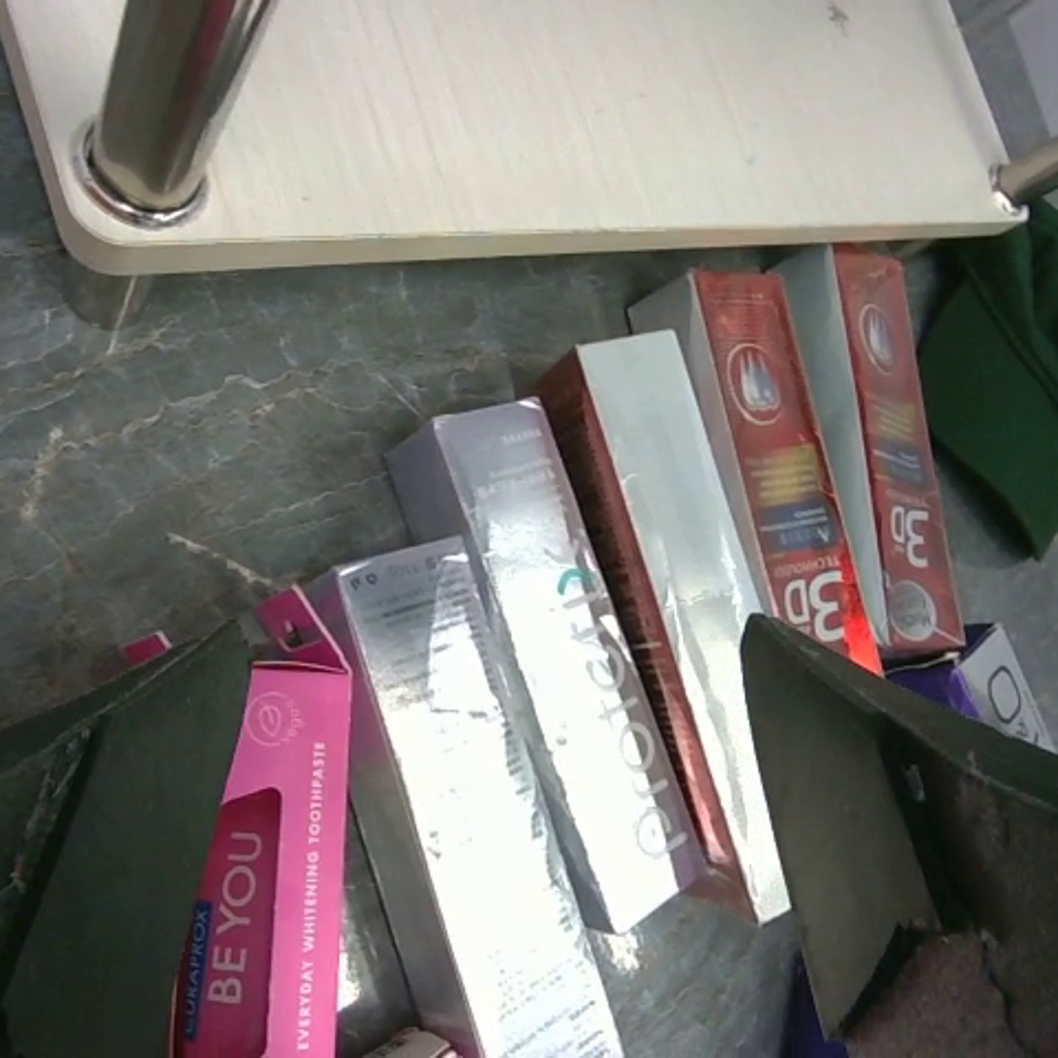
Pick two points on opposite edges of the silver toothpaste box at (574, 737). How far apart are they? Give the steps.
True size ≈ 16.7 cm
Opposite edges: (456, 416), (641, 918)
Size in the image = √((641 − 456)² + (918 − 416)²) = 535 px
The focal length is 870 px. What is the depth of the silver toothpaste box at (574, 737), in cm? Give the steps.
Distance from the camera = focal length × true size ÷ size in the image = 870 × 16.7 ÷ 535 = 27.2 cm
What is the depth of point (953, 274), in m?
0.54
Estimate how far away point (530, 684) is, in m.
0.27
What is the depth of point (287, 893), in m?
0.21
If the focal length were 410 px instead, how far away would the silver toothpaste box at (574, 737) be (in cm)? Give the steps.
Distance from the camera = focal length × true size ÷ size in the image = 410 × 16.7 ÷ 535 = 12.8 cm
